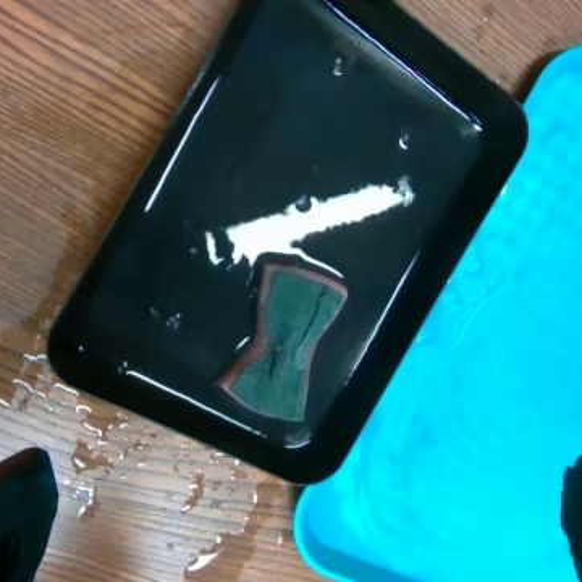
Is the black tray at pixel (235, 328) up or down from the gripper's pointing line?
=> down
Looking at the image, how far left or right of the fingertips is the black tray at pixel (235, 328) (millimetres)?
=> left 47
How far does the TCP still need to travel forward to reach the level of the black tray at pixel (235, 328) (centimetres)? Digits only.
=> 21.4
